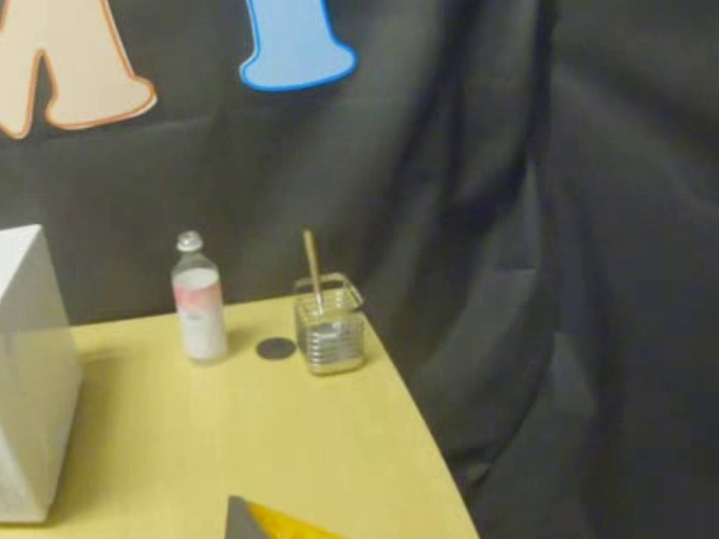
Operator: Are the camera and the tabletop at (182, 476) separated by more than 0.75 meters? (Y/N)
Robot: N
Operator: How much larger is the depth of the small bottle at (198, 298) than that of the surface at (317, 515)? Answer in a sentence.
Robot: My estimate is 0.181 meters.
Operator: depth check: the surface at (518, 329) vs the surface at (216, 422), which is farther
Answer in a sentence.
Robot: The surface at (518, 329) is the more distant one.
Operator: If I'm looking through this camera, how far away is the surface at (404, 9)? Tell me briefly.
Robot: Roughly 0.718 meters.
Operator: please estimate depth for the surface at (261, 214)
Tell me briefly.
Robot: Maybe 0.804 meters.
Operator: Is the surface at (37, 469) at a shallower depth than the surface at (212, 67)? (Y/N)
Robot: Y
